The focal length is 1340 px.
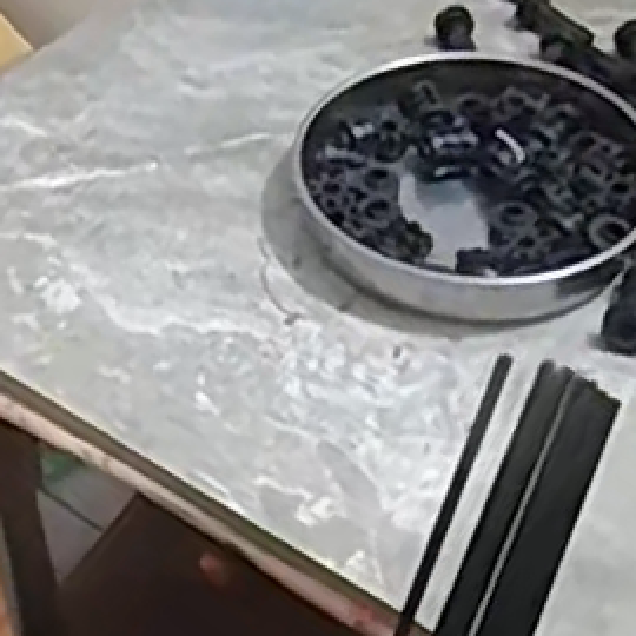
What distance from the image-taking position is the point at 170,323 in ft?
1.628

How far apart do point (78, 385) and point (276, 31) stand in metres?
0.244

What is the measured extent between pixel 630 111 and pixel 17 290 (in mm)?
260

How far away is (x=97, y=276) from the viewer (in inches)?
20.41

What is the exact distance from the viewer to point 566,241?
0.512 m

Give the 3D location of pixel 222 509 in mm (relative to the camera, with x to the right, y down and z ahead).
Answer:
(-32, 64, 446)

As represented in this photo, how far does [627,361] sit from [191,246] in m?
0.173

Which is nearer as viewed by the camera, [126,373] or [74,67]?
[126,373]

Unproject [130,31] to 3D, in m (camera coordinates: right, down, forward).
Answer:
(-0.089, -0.136, 0.642)

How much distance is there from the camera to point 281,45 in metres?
0.635

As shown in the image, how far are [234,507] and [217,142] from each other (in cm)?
19.7

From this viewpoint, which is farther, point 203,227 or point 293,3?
point 293,3

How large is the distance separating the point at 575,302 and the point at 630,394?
4.9 cm

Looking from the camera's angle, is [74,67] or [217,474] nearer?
[217,474]

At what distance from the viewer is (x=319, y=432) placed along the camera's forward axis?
1.514 feet

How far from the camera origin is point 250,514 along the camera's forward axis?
0.438 meters

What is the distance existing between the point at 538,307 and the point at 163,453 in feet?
0.500

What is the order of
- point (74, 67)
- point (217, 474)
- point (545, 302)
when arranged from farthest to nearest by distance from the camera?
point (74, 67), point (545, 302), point (217, 474)

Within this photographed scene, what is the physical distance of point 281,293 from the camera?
0.511 meters

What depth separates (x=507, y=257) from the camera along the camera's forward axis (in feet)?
1.665

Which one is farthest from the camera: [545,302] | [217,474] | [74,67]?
[74,67]

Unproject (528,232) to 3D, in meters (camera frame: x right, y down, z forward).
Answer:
(0.081, -0.033, 0.517)

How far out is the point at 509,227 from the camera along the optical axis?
20.60 inches
